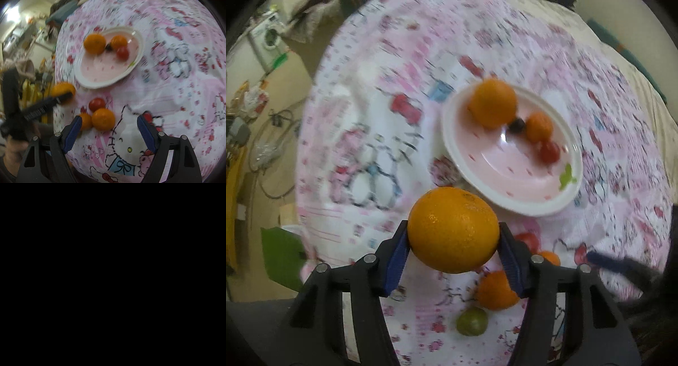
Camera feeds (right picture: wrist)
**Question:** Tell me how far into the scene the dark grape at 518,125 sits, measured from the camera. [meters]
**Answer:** 0.210 meters.

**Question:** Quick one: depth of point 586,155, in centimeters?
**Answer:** 21.3 centimeters.

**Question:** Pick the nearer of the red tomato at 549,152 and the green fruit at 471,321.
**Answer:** The green fruit.

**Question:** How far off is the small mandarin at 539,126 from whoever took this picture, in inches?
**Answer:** 7.8 inches.

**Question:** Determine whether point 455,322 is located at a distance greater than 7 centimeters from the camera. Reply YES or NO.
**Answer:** YES.

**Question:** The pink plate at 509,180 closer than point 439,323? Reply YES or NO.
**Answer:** NO.

